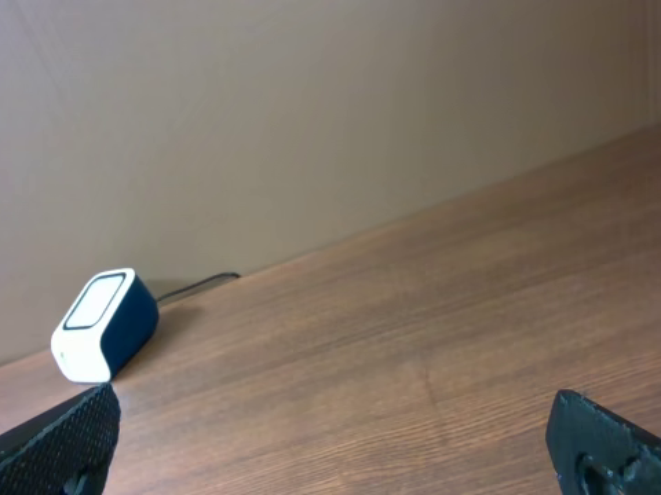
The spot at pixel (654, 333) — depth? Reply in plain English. Relative to the camera, the spot at pixel (654, 333) sits at a depth of 31.2 cm.
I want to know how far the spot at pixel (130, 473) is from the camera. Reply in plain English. The range from the camera to the spot at pixel (130, 473) is 37.2 cm.
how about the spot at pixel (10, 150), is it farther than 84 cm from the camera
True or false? False.
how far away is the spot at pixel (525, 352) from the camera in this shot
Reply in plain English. The camera is separated from the spot at pixel (525, 352) by 33.8 cm.
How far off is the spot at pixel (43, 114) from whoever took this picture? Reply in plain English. Along the camera's viewing axis, the spot at pixel (43, 114) is 53.5 cm out.
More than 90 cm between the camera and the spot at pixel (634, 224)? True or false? False.
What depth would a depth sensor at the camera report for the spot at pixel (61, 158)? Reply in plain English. The camera is separated from the spot at pixel (61, 158) by 55.9 cm.
